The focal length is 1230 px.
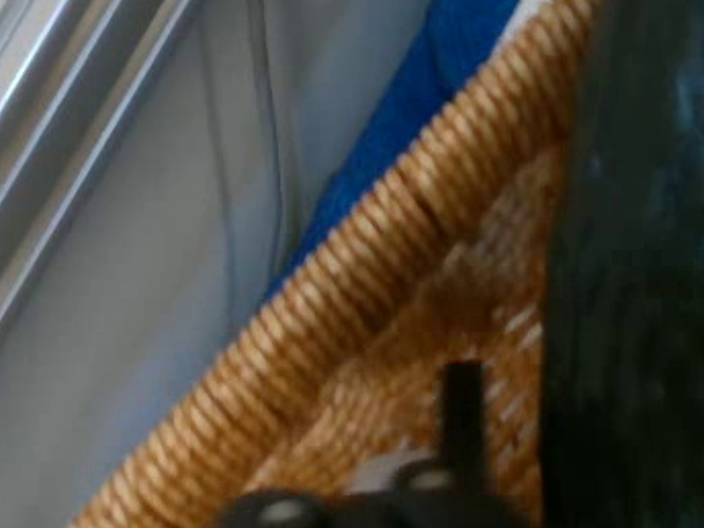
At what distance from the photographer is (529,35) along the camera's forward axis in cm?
19.6

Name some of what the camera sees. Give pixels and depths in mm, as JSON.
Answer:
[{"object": "cucumber", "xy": [678, 262], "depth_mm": 165}]

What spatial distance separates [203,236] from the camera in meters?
0.61

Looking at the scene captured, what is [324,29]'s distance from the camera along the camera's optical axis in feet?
2.03

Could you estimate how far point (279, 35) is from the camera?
596 millimetres

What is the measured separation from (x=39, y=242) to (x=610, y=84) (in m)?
0.27

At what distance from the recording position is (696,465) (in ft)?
0.55

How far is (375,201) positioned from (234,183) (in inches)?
16.32

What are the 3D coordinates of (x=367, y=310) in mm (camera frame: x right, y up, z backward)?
(3, -8, -207)

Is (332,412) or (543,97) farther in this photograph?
(332,412)

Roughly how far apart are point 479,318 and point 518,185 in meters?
0.03

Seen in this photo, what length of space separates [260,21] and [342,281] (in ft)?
1.30

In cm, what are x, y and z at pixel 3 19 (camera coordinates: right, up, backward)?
(-10.2, 7.2, -37.3)

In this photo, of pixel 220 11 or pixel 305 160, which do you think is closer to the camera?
pixel 220 11

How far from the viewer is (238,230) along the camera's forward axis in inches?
24.77

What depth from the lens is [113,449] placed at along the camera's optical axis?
0.62m

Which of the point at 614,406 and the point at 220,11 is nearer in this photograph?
the point at 614,406

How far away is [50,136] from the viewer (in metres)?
0.38
